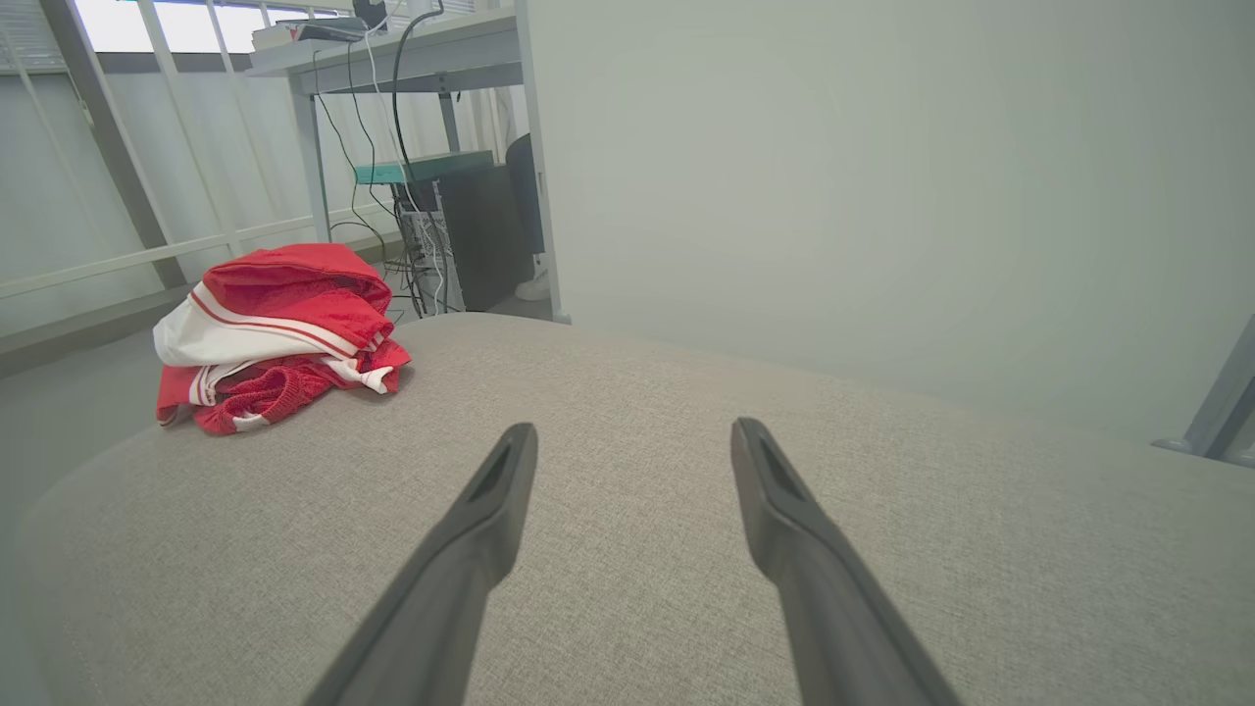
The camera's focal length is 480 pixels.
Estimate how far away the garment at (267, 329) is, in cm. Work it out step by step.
Actual span ≈ 14.4 cm
Endpoints: (248, 255), (290, 413)
Apparent span = sqrt((290 - 248)^2 + (413 - 255)^2) = 163 px
Distance from the camera = focal length * actual span / apparent span = 480 * 14.4 / 163 = 42.4 cm
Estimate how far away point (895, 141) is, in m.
0.59
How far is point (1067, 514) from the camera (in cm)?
27.3
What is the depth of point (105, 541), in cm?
31.7
